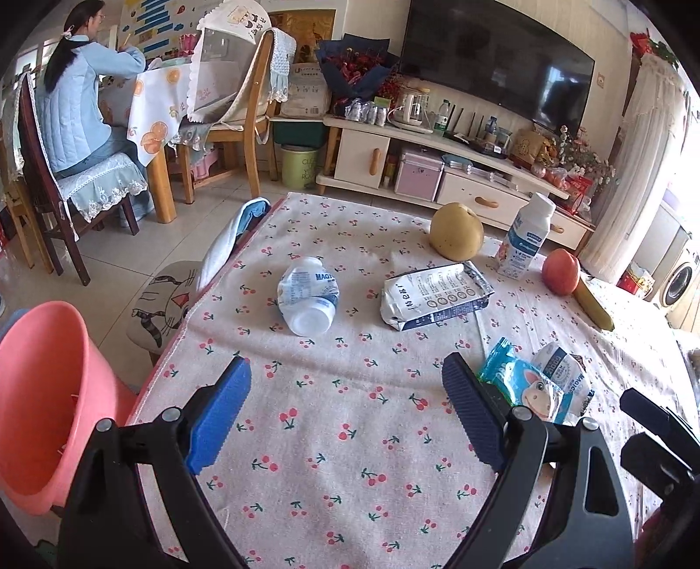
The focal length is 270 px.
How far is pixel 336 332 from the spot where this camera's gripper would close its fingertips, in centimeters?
12.2

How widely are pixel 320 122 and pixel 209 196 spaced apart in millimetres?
747

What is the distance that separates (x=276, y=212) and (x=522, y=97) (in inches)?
64.61

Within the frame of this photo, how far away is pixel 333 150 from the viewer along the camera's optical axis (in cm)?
127.3

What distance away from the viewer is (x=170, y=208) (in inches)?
43.16

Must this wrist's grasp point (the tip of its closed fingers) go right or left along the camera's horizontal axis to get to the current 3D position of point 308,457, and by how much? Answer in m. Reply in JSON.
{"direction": "left", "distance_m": 0.027}

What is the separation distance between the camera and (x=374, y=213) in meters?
0.435

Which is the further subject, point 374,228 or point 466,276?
point 374,228

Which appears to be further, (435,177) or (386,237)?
(435,177)

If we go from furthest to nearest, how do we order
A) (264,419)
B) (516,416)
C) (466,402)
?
(264,419)
(466,402)
(516,416)

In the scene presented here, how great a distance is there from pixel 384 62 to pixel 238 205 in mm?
1093

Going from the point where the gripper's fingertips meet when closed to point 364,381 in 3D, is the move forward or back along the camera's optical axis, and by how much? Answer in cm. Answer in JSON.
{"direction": "forward", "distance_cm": 8.8}

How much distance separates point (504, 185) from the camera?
1218 millimetres

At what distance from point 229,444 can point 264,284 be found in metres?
0.173

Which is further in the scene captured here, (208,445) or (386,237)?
(386,237)

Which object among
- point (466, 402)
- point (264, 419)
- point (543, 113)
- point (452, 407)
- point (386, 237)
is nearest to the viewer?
point (466, 402)

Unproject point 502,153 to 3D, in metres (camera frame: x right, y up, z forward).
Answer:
(0.889, 0.750, 1.199)

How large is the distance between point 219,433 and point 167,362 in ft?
0.555

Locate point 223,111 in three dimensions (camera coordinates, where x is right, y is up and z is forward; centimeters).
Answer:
(-56.3, 80.3, 95.2)

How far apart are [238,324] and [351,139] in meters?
1.228

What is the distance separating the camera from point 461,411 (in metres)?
0.087

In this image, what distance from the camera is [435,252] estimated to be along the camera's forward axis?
1.221ft

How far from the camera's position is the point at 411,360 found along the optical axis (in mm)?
239

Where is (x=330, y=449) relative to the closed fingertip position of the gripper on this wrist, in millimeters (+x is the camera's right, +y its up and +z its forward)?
(-11, -86, 40)

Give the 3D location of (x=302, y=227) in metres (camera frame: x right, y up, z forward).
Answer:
(-0.061, 0.083, 0.374)

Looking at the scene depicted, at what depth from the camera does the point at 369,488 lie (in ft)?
0.497

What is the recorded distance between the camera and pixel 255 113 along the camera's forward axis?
3.201ft
